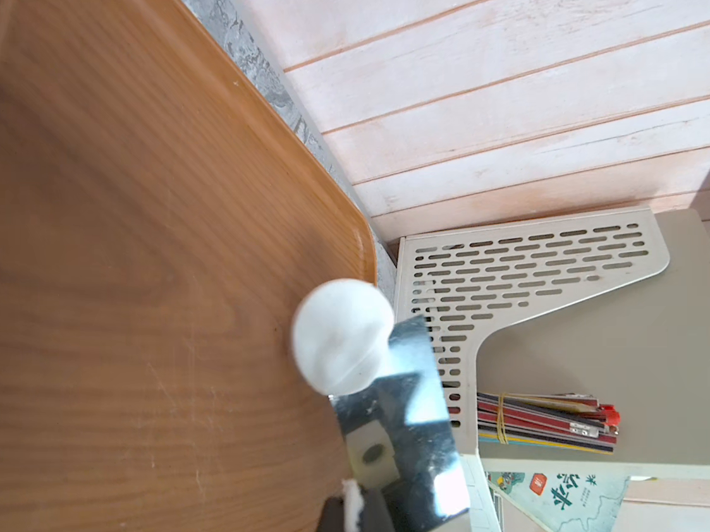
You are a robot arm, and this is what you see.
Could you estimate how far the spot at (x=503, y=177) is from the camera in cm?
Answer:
43.0 cm
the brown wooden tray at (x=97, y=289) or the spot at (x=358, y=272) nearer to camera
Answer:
the brown wooden tray at (x=97, y=289)
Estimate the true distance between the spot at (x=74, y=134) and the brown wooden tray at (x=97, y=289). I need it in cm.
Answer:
4.7 cm
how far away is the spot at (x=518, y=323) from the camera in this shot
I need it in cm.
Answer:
43.6 cm
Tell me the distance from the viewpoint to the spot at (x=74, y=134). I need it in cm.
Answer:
13.7 cm
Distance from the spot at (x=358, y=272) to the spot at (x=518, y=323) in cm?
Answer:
18.6 cm
